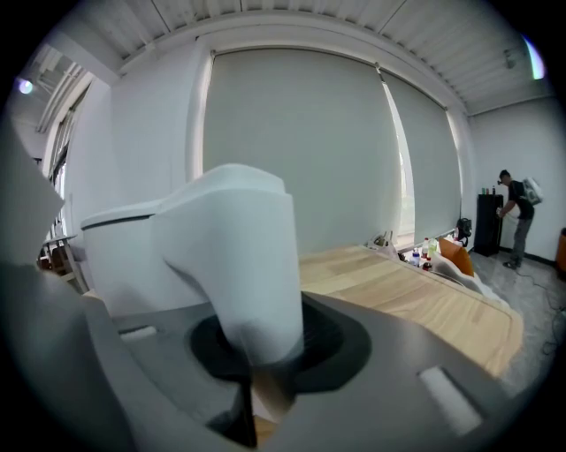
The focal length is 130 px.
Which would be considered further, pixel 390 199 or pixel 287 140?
pixel 390 199

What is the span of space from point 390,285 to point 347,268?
0.16 m

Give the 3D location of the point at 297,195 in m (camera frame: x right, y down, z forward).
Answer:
(0.095, -0.197, 0.881)

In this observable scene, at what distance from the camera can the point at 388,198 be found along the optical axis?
1006mm

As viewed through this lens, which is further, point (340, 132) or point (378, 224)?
point (378, 224)

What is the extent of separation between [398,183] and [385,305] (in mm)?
1285

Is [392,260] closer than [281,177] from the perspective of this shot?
Yes

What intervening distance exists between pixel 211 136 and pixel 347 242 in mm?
1266

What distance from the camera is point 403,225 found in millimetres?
1077

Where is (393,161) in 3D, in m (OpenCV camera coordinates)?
(1.022, -0.586, 0.966)

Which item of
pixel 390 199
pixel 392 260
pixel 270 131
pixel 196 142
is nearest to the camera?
pixel 392 260

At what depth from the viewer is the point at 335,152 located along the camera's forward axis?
882 millimetres

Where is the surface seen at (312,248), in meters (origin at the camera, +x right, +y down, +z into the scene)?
(0.213, 0.174, 0.949)

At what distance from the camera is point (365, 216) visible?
3.250ft

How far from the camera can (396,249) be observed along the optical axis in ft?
3.59

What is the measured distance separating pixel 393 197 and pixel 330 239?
0.77 metres

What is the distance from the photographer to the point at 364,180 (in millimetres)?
946

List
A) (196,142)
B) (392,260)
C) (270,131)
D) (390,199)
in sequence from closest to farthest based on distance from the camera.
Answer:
(392,260), (196,142), (270,131), (390,199)

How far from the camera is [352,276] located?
0.39 meters

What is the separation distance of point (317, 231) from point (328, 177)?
1.327 feet

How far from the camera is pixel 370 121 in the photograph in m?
0.89

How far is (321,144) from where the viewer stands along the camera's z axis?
859 millimetres

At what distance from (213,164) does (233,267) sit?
937 mm
